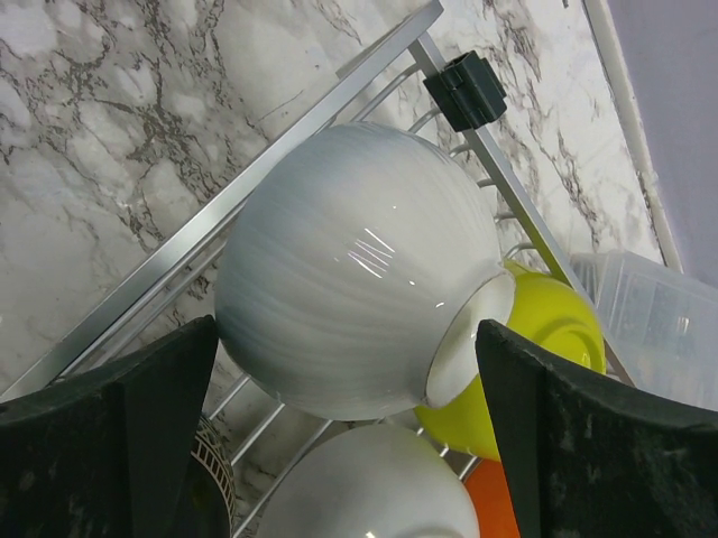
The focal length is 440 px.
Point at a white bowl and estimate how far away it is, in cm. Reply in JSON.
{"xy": [362, 274], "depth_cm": 12.5}
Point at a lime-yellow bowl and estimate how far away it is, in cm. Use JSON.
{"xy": [552, 316], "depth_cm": 20.7}
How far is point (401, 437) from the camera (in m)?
0.215
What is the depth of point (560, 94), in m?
0.333
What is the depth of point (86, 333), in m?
0.120
